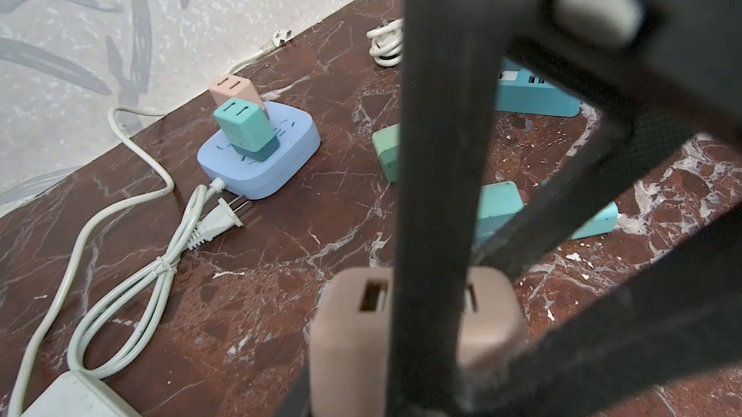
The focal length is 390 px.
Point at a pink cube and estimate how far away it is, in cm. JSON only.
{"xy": [232, 89], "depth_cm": 36.7}
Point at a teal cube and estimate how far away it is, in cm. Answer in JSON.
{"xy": [241, 122], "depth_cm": 33.0}
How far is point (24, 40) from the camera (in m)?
0.415
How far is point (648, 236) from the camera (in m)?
0.281
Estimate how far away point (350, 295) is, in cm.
7.7
